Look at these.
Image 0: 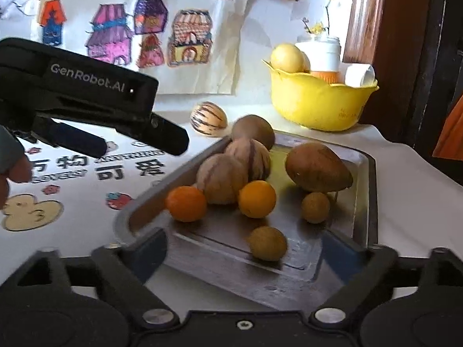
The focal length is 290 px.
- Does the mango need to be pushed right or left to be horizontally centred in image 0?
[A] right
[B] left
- B
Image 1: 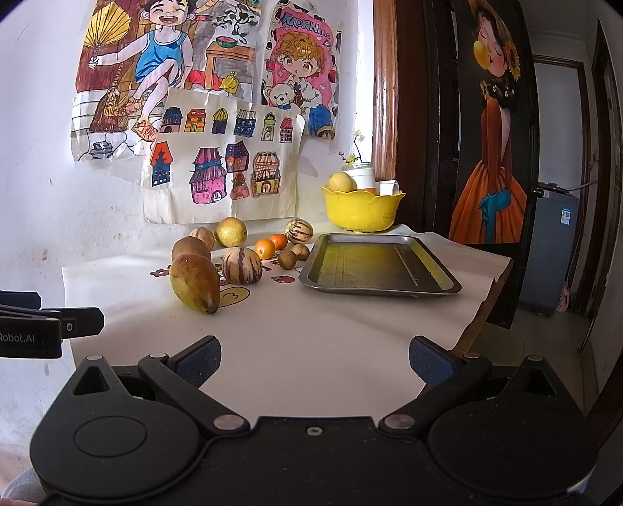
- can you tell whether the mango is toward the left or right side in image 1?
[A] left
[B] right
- A
